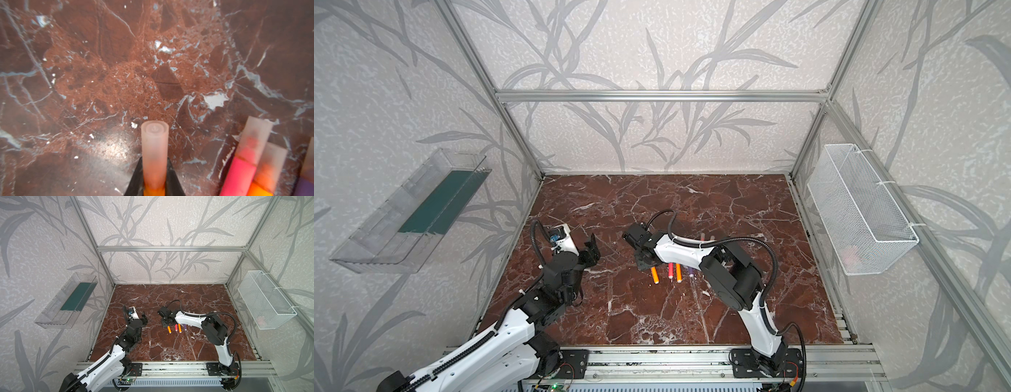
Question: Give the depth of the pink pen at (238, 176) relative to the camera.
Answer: 3.6 inches.

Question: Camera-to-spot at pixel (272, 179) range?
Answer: 3.6 inches.

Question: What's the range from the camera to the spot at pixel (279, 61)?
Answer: 3.8 inches.

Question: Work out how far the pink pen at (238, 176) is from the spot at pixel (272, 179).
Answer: 1.1 inches.

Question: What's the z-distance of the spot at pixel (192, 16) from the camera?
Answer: 3.8 inches.

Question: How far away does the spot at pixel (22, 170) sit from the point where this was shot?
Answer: 4.3 inches.

